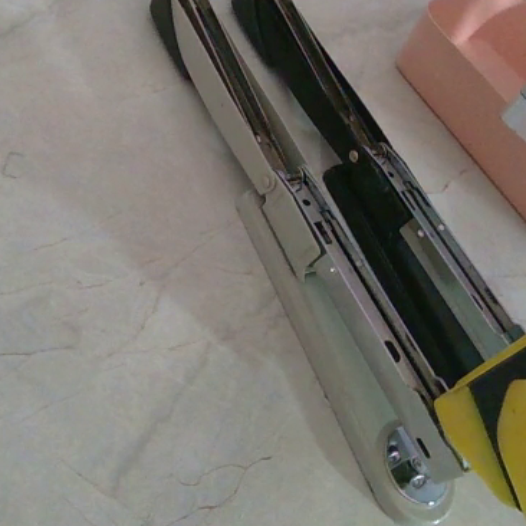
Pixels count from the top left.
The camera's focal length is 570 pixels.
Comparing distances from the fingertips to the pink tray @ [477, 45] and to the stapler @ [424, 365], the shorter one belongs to the stapler.
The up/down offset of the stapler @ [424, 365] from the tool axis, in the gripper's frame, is 3.2 inches down.
